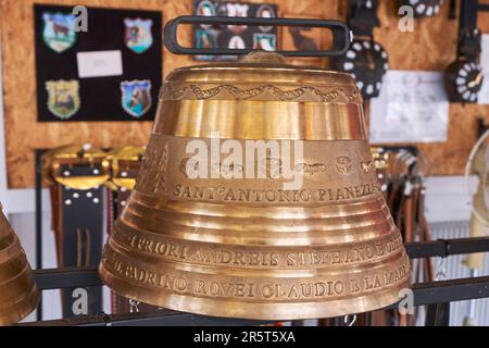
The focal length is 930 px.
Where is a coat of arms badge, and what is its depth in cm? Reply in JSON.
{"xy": [59, 30], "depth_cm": 214.1}
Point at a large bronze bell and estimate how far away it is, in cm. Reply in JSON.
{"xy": [259, 211], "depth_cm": 81.1}
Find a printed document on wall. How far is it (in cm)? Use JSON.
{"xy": [410, 109], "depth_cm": 262.8}
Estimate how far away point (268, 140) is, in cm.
81.2
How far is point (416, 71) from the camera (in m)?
2.617
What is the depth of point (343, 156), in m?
0.851
